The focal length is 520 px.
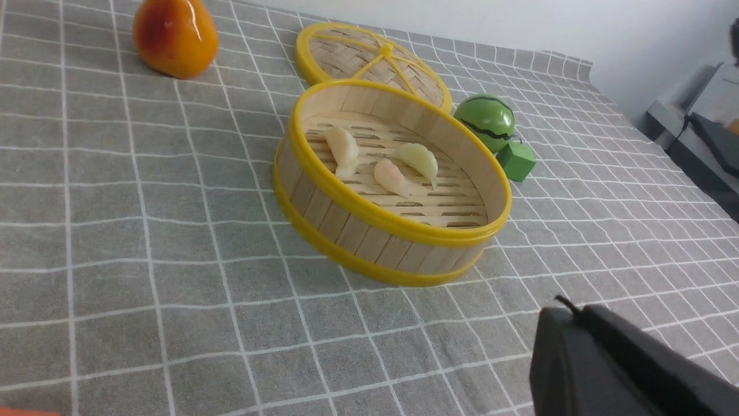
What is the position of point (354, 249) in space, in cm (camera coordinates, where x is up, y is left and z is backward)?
(-2.9, 1.5, -43.7)

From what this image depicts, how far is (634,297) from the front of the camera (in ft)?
1.973

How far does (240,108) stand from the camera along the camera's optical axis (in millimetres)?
542

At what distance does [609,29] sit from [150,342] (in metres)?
1.030

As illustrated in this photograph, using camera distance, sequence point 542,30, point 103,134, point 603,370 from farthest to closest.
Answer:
point 542,30 → point 103,134 → point 603,370

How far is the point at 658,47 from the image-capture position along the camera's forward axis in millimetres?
1133

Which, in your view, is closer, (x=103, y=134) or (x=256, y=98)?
(x=103, y=134)

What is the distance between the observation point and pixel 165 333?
339 millimetres

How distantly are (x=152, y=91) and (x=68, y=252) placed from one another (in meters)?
0.207

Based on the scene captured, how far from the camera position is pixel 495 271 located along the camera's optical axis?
535mm

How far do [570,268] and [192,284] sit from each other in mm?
415

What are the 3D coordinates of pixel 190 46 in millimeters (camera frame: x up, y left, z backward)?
(160, 174, -499)

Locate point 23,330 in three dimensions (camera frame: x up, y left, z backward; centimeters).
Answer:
(-6.7, 20.2, -30.2)

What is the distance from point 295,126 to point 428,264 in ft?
0.539

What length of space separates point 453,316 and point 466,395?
0.073 m

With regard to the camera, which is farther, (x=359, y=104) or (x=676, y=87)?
(x=676, y=87)

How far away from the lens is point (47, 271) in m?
0.334

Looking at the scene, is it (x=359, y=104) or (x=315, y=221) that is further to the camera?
(x=359, y=104)

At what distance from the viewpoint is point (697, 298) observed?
0.659 m

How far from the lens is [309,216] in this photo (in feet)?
1.448

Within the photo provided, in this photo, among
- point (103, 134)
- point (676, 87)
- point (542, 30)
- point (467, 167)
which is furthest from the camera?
point (676, 87)

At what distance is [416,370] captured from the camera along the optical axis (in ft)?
1.357

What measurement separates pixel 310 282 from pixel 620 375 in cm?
34.6
